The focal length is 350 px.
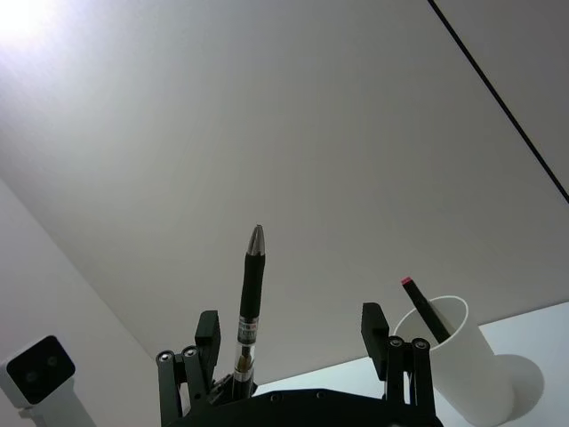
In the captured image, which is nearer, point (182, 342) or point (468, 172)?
point (468, 172)

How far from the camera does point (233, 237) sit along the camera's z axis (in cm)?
62.9

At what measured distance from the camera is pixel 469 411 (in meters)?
0.346

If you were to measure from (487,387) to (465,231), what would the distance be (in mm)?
185

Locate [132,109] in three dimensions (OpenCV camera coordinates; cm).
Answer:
(-25.3, -17.7, 59.0)

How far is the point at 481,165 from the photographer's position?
1.330 ft

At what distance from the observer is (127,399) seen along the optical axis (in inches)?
32.17

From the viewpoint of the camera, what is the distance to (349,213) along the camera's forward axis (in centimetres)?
50.9

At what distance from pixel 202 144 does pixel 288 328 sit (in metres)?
0.373

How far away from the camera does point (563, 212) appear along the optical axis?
0.387 meters

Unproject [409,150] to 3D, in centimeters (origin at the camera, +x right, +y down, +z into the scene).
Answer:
(15.9, -7.9, 43.6)

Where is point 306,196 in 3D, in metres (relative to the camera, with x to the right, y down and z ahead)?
(0.036, -0.027, 0.529)

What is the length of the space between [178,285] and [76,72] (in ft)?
1.466

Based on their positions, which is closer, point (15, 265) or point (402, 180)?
point (402, 180)

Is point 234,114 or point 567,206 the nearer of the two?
point 567,206

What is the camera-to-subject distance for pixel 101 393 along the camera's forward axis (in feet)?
2.581

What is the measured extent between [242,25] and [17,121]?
23.30 inches

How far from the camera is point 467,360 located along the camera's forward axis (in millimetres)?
328

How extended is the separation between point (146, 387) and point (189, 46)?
785 millimetres

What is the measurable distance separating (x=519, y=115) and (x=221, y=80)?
0.375m

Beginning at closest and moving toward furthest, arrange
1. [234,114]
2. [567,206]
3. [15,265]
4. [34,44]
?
[567,206] → [234,114] → [34,44] → [15,265]

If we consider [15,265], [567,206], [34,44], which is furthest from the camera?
[15,265]

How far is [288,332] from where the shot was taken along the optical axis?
669mm
